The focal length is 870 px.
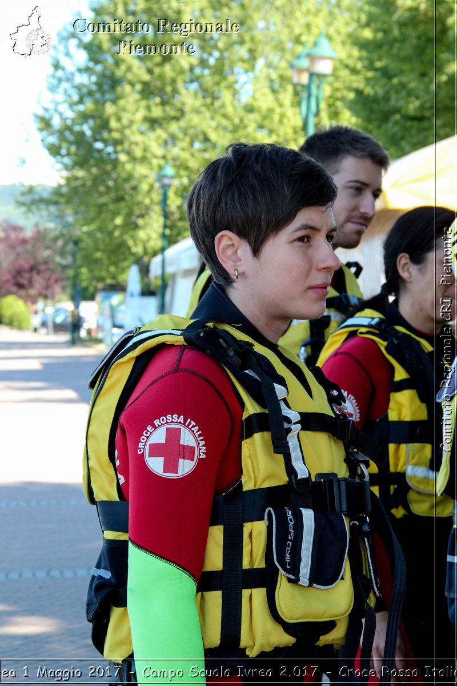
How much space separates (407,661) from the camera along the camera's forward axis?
275cm

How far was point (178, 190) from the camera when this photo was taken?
3059 cm

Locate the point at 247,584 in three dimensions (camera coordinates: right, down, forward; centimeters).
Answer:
(4, 46, 167)

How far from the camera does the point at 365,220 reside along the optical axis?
3.59m

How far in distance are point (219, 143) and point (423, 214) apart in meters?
27.3

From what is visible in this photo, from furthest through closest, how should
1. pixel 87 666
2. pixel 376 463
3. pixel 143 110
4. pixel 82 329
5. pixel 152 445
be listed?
pixel 82 329 → pixel 143 110 → pixel 87 666 → pixel 376 463 → pixel 152 445

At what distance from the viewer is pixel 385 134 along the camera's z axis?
17359 millimetres

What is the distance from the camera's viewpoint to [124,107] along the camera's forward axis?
2870 centimetres

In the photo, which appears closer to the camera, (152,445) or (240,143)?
(152,445)

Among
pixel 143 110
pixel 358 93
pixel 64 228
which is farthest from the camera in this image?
pixel 64 228

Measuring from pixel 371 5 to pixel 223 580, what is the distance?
17.2m

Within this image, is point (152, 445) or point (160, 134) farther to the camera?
point (160, 134)

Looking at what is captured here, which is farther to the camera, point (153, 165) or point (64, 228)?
point (64, 228)

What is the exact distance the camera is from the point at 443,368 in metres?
2.97

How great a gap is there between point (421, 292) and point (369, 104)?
15696 millimetres

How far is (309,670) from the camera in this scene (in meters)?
1.81

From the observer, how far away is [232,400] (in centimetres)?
169

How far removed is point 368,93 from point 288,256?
17675 millimetres

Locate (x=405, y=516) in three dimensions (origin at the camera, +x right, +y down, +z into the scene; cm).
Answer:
(58, 57, 285)

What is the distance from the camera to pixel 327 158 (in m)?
3.60

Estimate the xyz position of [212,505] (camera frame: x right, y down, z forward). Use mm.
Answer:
(-31, 310, 1662)

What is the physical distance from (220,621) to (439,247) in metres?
1.77

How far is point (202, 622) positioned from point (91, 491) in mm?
402
